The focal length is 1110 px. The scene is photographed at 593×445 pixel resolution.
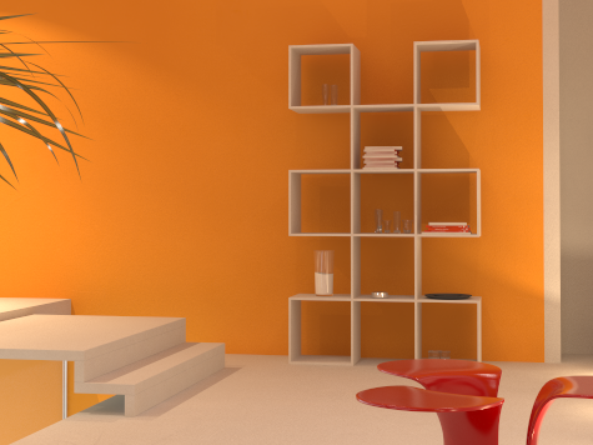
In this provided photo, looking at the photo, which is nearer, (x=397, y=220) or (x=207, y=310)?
(x=397, y=220)

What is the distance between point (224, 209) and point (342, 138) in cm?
93

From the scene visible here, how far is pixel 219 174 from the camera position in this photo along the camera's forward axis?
7.45 meters

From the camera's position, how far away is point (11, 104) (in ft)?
10.5

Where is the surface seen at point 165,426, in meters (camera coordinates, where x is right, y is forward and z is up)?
(-0.58, 4.94, -0.90)

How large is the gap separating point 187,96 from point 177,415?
2.89 meters

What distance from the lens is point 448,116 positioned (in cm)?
716

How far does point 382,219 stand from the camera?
699 centimetres

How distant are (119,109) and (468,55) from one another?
94.3 inches

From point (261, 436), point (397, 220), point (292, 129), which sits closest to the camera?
point (261, 436)

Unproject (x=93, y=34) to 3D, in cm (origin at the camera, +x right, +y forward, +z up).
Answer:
(-141, 762, 130)

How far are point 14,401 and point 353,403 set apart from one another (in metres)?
2.44

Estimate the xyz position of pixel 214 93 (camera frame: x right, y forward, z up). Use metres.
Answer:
(-0.56, 7.46, 0.87)

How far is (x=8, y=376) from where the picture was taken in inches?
268

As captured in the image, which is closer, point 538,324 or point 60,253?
point 538,324

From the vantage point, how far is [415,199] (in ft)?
22.3

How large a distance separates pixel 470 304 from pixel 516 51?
1643mm

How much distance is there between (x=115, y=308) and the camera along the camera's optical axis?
299 inches

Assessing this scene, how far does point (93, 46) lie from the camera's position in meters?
7.62

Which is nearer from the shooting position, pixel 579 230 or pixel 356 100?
pixel 356 100

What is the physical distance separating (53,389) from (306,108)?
257cm

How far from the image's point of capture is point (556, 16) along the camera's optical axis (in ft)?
23.1

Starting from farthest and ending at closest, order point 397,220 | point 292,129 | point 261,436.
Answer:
point 292,129 → point 397,220 → point 261,436
